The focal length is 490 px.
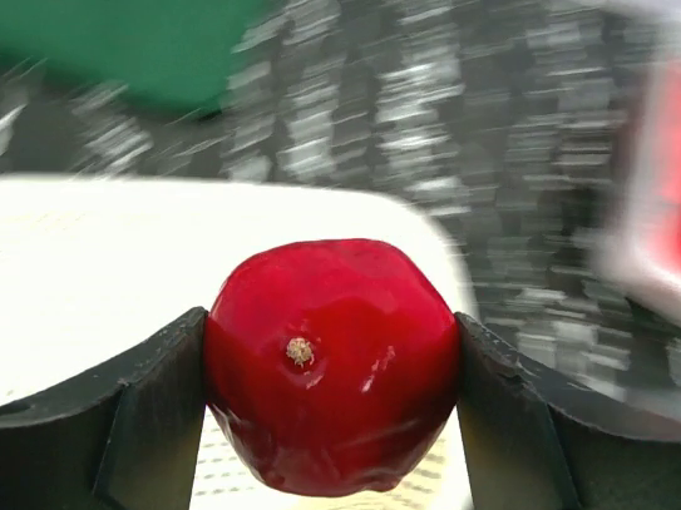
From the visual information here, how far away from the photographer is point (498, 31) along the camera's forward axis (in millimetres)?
547

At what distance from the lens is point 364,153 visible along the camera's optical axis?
18.00 inches

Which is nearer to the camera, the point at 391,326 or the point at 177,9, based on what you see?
the point at 391,326

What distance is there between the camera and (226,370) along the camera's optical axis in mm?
122

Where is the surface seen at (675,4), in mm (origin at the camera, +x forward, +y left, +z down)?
(641, -443, -332)

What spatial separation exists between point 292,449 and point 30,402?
0.200 feet

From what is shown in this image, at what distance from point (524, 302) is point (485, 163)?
0.144 metres

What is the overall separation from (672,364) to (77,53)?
62.0 centimetres

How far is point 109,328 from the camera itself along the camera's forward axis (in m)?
0.353

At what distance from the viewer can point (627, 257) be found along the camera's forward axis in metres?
0.468

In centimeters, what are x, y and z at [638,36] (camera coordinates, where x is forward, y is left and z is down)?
(61.0, -37.6, -27.5)

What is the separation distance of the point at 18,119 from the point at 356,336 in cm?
38.8

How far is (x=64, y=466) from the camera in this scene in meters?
0.066

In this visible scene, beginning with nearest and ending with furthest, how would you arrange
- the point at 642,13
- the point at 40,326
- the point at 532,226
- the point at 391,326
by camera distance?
the point at 391,326
the point at 40,326
the point at 532,226
the point at 642,13

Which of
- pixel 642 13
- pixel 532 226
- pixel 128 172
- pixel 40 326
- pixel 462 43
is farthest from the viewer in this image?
pixel 642 13

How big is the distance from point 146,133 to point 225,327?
0.332m

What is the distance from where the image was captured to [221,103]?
424 mm

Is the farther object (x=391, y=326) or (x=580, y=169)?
(x=580, y=169)

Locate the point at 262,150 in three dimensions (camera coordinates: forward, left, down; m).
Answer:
(0.430, 0.068, -0.091)

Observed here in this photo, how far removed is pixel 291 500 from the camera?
0.352m

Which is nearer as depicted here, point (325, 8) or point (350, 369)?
point (350, 369)

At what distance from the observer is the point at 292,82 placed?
45.7 cm

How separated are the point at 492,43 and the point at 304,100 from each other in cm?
23.7
